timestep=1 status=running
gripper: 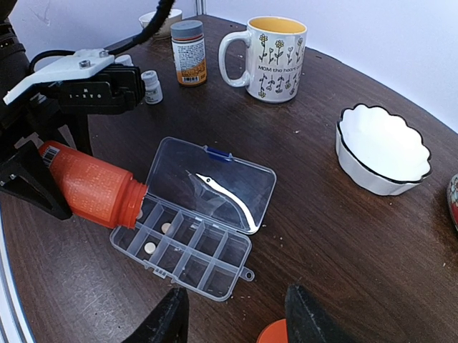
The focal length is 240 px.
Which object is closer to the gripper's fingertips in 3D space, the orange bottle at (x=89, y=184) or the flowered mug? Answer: the orange bottle
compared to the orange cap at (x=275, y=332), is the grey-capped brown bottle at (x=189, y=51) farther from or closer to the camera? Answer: farther
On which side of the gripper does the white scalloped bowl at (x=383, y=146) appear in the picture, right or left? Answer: right
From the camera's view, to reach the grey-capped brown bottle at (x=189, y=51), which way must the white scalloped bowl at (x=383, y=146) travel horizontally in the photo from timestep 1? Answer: left
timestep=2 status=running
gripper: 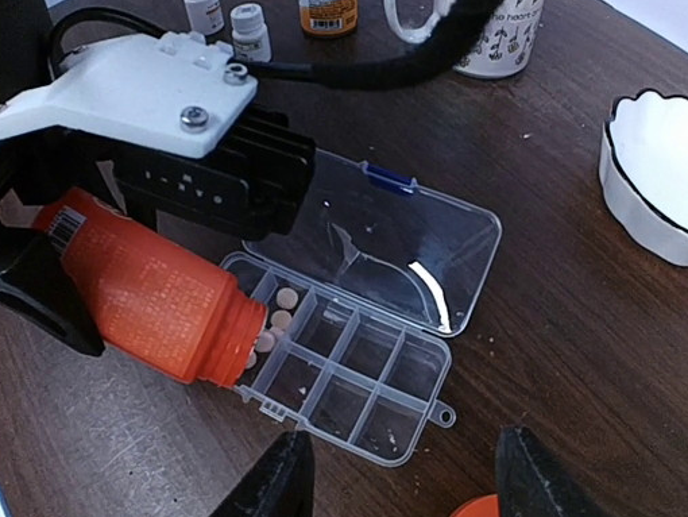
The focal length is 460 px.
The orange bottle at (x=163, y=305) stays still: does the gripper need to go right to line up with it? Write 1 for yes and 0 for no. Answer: 0
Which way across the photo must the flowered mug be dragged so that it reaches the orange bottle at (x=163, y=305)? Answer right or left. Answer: left
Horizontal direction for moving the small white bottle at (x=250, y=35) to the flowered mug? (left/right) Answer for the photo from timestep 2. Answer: right
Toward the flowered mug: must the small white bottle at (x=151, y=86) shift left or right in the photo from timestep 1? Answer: right
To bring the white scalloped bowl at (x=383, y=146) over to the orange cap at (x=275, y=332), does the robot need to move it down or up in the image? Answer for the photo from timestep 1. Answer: down
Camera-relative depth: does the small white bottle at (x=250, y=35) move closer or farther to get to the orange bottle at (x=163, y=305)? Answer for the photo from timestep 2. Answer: closer
